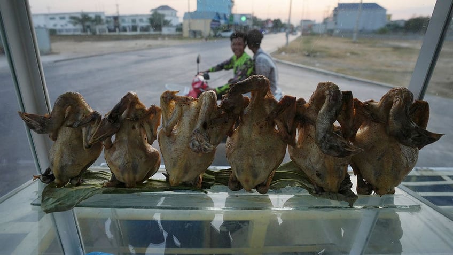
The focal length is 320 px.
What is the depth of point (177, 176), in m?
0.698
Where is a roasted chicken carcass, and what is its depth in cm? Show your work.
Position in the image: (258, 134)
Edges: (249, 191), (264, 76)
Span in the image = √((264 - 249)² + (191 - 76)²) = 116 px
Physical span ≈ 24.6 cm
Distance from the camera = focal length × physical span / span in the image = 320 × 24.6 / 116 = 67.9 cm
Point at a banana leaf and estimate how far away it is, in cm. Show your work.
Position in the image: (156, 185)
Edges: (43, 192), (349, 181)
Span in the image = √((349 - 43)² + (192 - 181)²) = 306 px
Physical span ≈ 70.4 cm
Distance from the camera = focal length × physical span / span in the image = 320 × 70.4 / 306 = 73.6 cm
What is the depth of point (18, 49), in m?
0.799
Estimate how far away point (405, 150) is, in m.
0.683
